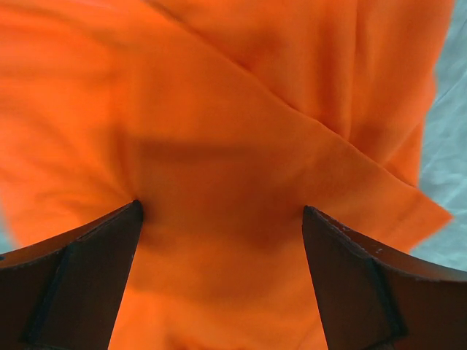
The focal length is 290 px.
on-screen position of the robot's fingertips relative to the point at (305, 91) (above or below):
Below.
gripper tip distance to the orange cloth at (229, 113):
5.0 cm.
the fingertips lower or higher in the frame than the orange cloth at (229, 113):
Lower.
